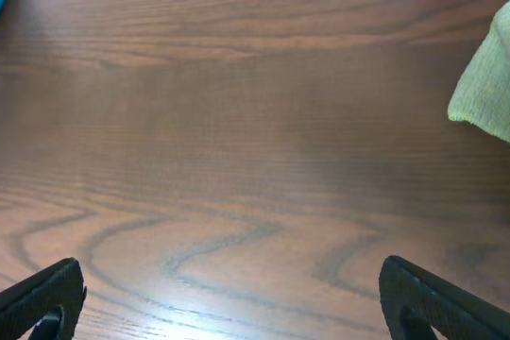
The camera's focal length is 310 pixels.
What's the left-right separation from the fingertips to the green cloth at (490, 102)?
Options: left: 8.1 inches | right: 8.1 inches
right: 8.1 inches
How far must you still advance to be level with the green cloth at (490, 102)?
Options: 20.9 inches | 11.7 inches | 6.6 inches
6.6 inches
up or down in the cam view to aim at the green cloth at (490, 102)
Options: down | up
up
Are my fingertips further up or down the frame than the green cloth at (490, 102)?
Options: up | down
down
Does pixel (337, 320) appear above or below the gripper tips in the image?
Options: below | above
below
